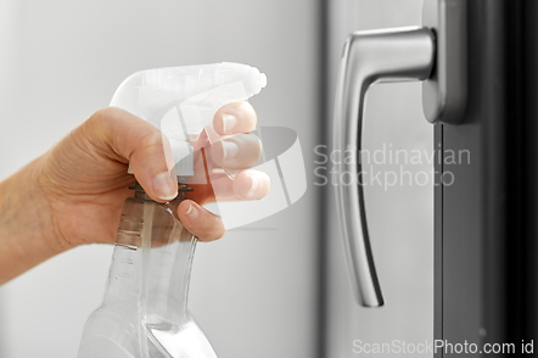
Length of the straight line joining the white spray nozzle near (x=186, y=101) and point (x=331, y=269)? (in cm)
Just about 20.1 cm.

Please report the distance between the lens and the white spray nozzle near (x=186, y=101). (in cm)
39.7 cm or so.

What is the depth value of the chrome handle lever near (x=407, y=65)? (in cm)
Looks like 32.5 cm.

